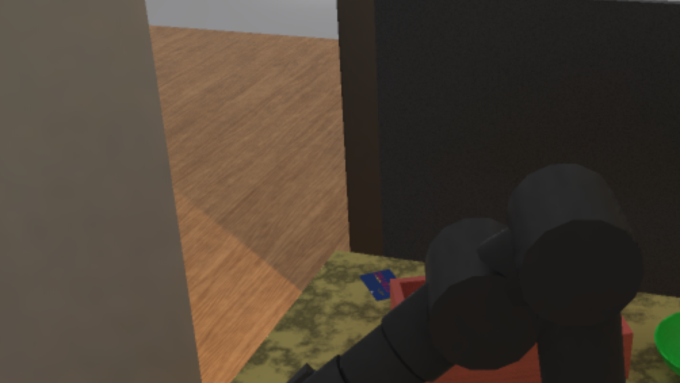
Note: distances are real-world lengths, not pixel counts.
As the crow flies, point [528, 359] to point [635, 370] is 0.17 meters.
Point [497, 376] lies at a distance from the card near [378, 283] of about 0.34 meters.
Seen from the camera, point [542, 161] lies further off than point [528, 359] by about 0.49 meters.
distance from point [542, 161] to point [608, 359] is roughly 1.10 meters
